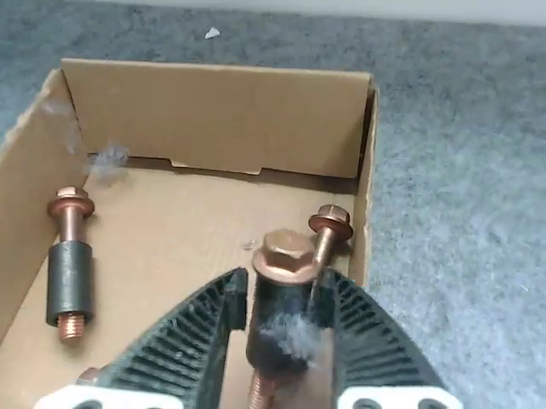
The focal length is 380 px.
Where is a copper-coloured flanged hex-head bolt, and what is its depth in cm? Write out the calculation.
Location: (330, 223)
Endpoints: (310, 219), (335, 241)
Apparent span = √((335 - 310)² + (241 - 219)²) = 33 px
Physical span ≈ 1.5 cm
Depth = focal length · physical span / apparent span = 380 · 1.5 / 33 = 17.3 cm
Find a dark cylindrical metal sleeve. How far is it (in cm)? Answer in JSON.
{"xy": [71, 257], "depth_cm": 17.0}
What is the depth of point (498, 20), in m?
0.258
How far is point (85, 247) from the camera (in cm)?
17.7
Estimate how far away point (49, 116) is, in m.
0.185
